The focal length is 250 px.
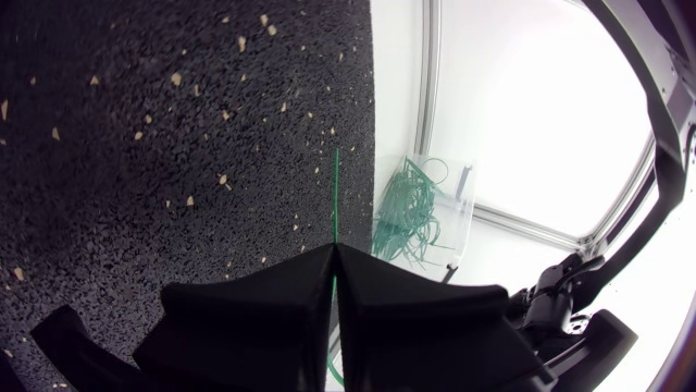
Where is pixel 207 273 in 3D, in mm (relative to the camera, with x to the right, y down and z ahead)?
(-75, 52, 121)

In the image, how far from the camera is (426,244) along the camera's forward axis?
40.2cm

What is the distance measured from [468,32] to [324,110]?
1.658 feet

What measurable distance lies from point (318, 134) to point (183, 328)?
169mm

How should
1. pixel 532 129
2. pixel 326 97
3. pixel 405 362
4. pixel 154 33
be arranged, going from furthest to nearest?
pixel 532 129, pixel 326 97, pixel 154 33, pixel 405 362

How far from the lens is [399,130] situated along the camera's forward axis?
1.582 feet

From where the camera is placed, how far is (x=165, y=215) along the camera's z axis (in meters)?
0.091

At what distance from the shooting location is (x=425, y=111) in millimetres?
609

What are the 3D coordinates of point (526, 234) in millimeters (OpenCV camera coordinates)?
(644, 173, 649)

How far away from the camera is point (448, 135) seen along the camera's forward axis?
0.652m

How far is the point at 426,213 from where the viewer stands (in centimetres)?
42.2

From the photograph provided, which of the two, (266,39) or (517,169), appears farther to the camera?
(517,169)

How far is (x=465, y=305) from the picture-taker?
37 millimetres

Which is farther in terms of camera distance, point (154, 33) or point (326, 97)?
point (326, 97)

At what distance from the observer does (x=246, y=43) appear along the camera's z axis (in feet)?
0.338

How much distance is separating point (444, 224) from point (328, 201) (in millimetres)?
247

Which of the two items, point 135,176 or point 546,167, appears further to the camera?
point 546,167

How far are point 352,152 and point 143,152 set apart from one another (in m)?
0.208

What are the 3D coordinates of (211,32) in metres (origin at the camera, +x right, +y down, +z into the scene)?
(-0.055, -0.067, 0.083)

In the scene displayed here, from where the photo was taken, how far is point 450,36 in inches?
18.62

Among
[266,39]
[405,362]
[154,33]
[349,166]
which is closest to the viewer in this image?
[405,362]

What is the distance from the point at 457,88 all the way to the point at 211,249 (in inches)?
25.13

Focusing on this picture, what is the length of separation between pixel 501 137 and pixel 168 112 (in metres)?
0.715
